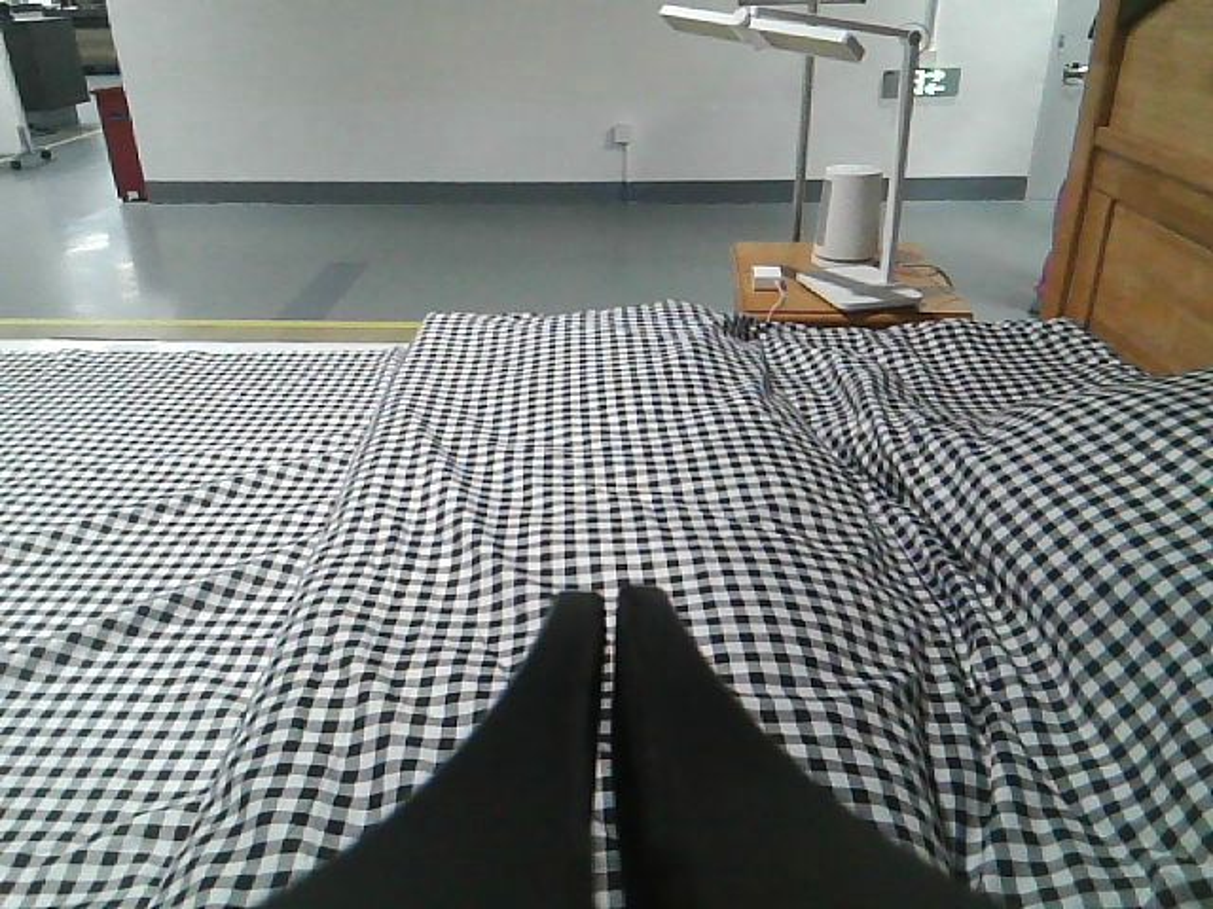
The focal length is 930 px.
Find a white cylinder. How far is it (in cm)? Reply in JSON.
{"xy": [848, 216], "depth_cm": 183.7}
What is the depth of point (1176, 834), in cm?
56.2
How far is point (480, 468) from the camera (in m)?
0.975
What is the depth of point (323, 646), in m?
0.703
